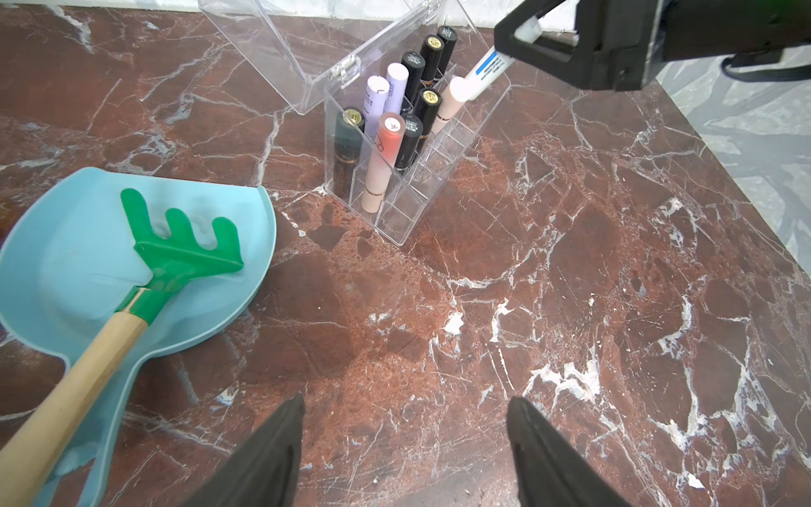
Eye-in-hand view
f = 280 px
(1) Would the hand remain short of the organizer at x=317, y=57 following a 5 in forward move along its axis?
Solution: yes
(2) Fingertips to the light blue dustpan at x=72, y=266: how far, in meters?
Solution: 0.243
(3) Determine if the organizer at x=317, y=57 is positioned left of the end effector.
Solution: yes
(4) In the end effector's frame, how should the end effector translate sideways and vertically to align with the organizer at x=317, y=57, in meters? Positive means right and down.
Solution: [-0.098, -0.127]
